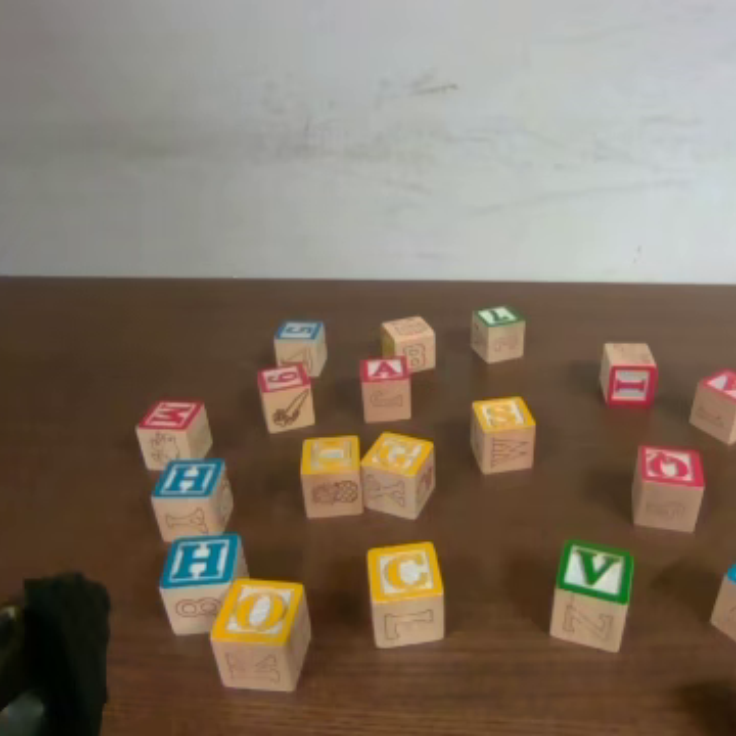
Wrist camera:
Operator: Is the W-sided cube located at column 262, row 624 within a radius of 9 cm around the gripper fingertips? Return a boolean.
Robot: False
